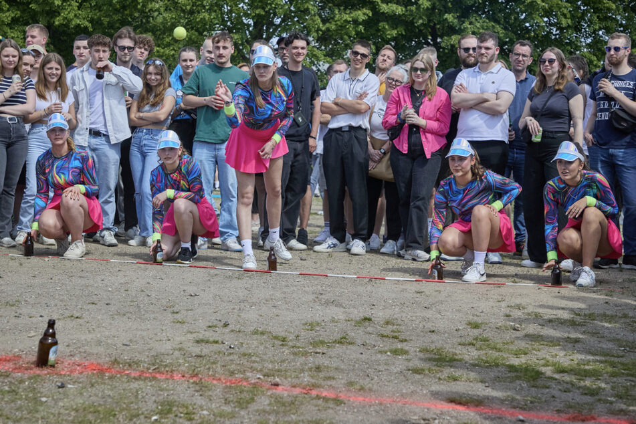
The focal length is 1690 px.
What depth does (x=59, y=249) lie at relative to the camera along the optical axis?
1770cm

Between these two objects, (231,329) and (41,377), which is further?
(231,329)

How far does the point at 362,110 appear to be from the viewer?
19.4 m

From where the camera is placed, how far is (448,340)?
35.5ft

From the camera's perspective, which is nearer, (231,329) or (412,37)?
(231,329)

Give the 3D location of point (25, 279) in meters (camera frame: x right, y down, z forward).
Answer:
(-2.43, 0.57, 14.08)

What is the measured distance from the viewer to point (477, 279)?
51.5ft

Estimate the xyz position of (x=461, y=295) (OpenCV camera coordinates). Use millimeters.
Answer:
(1206, 699, 14187)

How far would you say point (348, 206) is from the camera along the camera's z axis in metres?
21.1

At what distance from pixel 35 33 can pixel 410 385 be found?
14.5 meters

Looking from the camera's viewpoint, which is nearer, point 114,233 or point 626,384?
point 626,384

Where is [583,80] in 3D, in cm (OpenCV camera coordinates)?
(338, -167, 2155)

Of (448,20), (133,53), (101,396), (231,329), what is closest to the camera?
(101,396)

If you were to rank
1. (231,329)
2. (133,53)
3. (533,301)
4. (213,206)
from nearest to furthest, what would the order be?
1. (231,329)
2. (533,301)
3. (213,206)
4. (133,53)

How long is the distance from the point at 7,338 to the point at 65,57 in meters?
48.3

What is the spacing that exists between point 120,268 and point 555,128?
5.18 m

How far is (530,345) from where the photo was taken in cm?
1067

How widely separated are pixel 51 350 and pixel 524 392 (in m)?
2.41

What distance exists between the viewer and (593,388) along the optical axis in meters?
8.73

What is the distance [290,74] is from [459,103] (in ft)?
7.14

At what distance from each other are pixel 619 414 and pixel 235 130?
951 cm

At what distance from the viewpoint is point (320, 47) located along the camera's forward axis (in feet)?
193

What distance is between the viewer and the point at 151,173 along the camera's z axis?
56.7 ft
